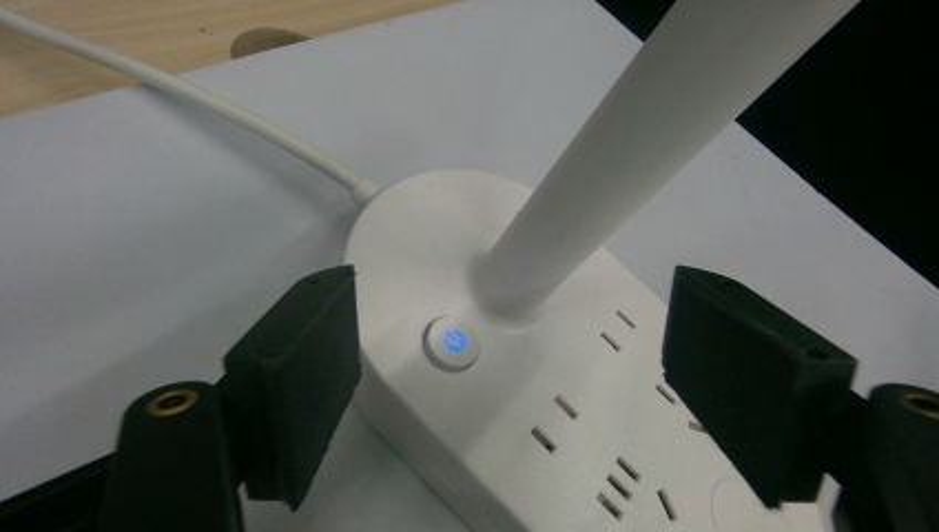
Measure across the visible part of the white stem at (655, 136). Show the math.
True size ≈ 2.1 cm
Opposite edges: (611, 89), (682, 165)
Size in the image = √((682 - 611)² + (165 - 89)²) = 104 px
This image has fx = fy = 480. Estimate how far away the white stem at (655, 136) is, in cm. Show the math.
Distance = focal length × true size / size in the image = 480 × 2.1 / 104 = 9.7 cm
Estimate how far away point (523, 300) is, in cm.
14.0
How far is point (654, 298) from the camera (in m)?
0.177
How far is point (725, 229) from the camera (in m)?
0.274
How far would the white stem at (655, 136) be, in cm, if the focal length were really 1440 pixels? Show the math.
Distance = focal length × true size / size in the image = 1440 × 2.1 / 104 = 29.1 cm
